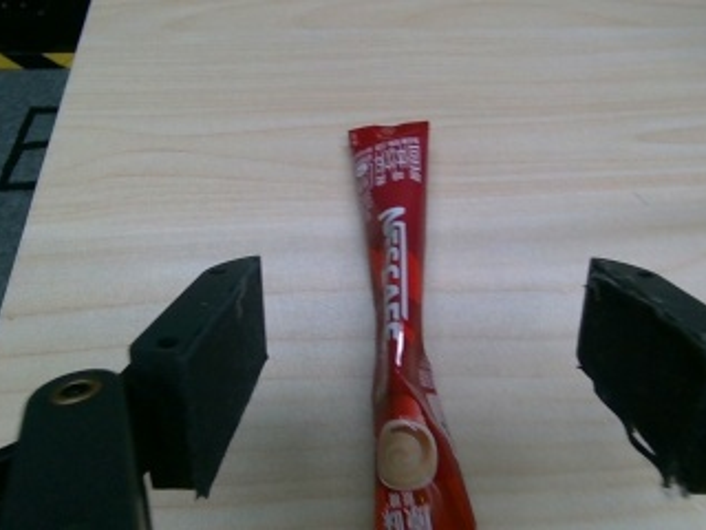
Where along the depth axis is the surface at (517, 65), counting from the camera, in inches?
7 inches

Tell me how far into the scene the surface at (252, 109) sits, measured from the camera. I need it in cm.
17 centimetres

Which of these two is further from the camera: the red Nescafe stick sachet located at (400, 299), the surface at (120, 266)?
The surface at (120, 266)

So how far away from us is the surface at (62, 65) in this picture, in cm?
107 centimetres

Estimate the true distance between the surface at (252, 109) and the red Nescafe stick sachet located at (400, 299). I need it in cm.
10 centimetres

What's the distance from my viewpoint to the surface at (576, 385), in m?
0.13 metres

